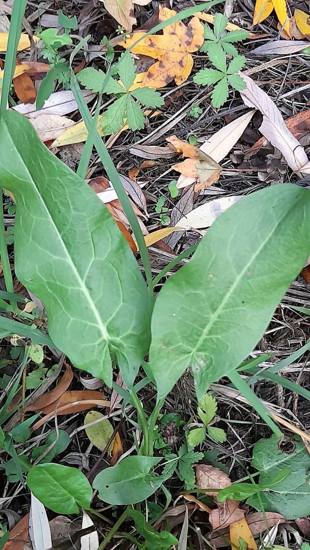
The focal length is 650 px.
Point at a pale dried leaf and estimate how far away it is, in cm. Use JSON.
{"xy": [54, 104], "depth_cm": 48.3}
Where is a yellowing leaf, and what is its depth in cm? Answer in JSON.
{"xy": [83, 132], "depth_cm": 47.7}
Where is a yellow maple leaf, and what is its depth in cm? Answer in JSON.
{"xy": [169, 50], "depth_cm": 47.8}
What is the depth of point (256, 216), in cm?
34.8
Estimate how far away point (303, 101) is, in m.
0.49
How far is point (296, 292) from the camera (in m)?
0.47
